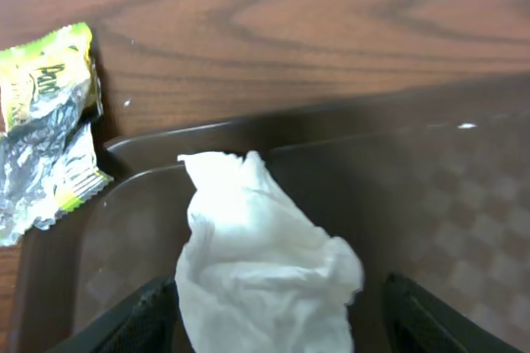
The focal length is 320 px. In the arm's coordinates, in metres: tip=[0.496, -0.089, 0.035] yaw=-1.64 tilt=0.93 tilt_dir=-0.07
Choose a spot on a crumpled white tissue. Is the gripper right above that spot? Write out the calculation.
Crumpled white tissue: pixel (257, 265)
Where the gripper would land: (276, 296)
Offset right in the image ~ -0.007 m
Offset up in the image ~ 0.011 m
Image right, in the arm's axes = (cos(yaw), sin(yaw)) = (cos(-1.64), sin(-1.64)) = (-0.069, -0.998)
Image up, in the arm's axes = (-sin(yaw), cos(yaw)) = (0.998, -0.069)
Move = offset right * image right + offset up * image up = -0.007 * (-0.069, -0.998) + 0.011 * (0.998, -0.069) = (0.011, 0.006) m
Goal = tip + move = (0.496, -0.089) + (0.011, 0.006) = (0.507, -0.083) m
Length of the move = sqrt(0.011**2 + 0.006**2) = 0.013 m
Lined up (within 0.02 m)? 0.013 < 0.02, so yes
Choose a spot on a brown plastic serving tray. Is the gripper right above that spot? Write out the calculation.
Brown plastic serving tray: pixel (474, 216)
Where the gripper would land: (276, 296)
Offset right in the image ~ 0.093 m
Offset up in the image ~ 0.038 m
Image right, in the arm's axes = (cos(yaw), sin(yaw)) = (cos(-1.64), sin(-1.64)) = (-0.069, -0.998)
Image up, in the arm's axes = (-sin(yaw), cos(yaw)) = (0.998, -0.069)
Move = offset right * image right + offset up * image up = 0.093 * (-0.069, -0.998) + 0.038 * (0.998, -0.069) = (0.032, -0.095) m
Goal = tip + move = (0.496, -0.089) + (0.032, -0.095) = (0.528, -0.184) m
Length of the move = sqrt(0.032**2 + (-0.095)**2) = 0.100 m
Lined up (within 0.02 m)? 0.100 >= 0.02, so no
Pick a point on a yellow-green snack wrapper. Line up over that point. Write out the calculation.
Yellow-green snack wrapper: pixel (36, 127)
Where the gripper would land: (276, 296)
Offset right in the image ~ -0.112 m
Offset up in the image ~ 0.072 m
Image right, in the arm's axes = (cos(yaw), sin(yaw)) = (cos(-1.64), sin(-1.64)) = (-0.069, -0.998)
Image up, in the arm's axes = (-sin(yaw), cos(yaw)) = (0.998, -0.069)
Move = offset right * image right + offset up * image up = -0.112 * (-0.069, -0.998) + 0.072 * (0.998, -0.069) = (0.080, 0.107) m
Goal = tip + move = (0.496, -0.089) + (0.080, 0.107) = (0.576, 0.018) m
Length of the move = sqrt(0.080**2 + 0.107**2) = 0.134 m
Lined up to begin with (within 0.02 m)? 0.134 >= 0.02, so no
